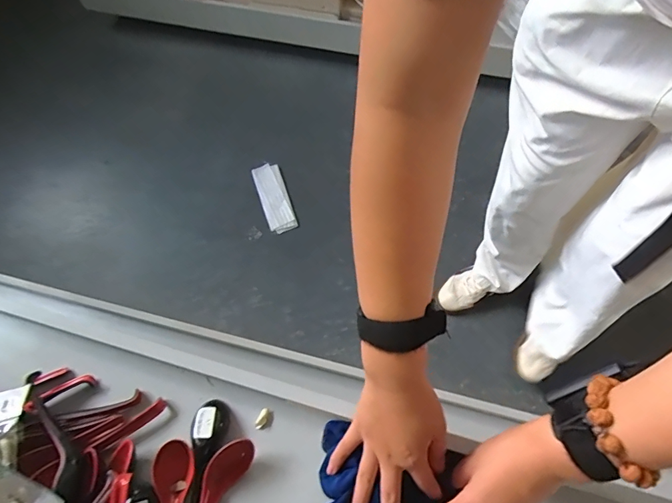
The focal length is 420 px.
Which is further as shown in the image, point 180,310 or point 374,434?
point 180,310

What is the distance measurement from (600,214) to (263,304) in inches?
31.70

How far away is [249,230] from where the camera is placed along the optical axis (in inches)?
48.03

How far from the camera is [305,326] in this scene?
1.108 metres

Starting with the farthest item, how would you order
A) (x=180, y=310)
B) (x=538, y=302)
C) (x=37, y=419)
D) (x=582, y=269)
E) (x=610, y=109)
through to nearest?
(x=180, y=310), (x=538, y=302), (x=582, y=269), (x=610, y=109), (x=37, y=419)

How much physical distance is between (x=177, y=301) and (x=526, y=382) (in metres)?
0.920

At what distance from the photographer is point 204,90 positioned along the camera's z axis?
1344mm

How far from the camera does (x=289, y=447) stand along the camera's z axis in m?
0.462

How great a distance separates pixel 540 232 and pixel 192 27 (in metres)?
1.319

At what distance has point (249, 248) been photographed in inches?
47.31

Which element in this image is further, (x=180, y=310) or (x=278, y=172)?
(x=278, y=172)

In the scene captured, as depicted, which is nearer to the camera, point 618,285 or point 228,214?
point 618,285

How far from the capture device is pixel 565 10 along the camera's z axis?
1.529 ft

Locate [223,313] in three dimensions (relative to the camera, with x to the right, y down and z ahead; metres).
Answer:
(-0.300, 0.167, 1.120)

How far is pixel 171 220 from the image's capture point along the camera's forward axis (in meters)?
1.261

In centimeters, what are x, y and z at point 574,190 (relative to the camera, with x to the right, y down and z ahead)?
(39.2, -9.9, 68.2)

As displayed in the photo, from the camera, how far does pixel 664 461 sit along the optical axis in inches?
11.14

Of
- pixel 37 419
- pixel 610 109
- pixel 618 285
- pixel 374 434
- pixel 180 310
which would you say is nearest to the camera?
pixel 374 434

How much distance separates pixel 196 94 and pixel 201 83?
0.046 meters

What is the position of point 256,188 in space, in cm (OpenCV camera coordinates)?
(-24.2, -19.0, 128.4)

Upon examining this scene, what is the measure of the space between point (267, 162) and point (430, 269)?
1.088m

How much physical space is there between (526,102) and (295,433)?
21.60 inches

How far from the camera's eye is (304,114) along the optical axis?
1408 mm
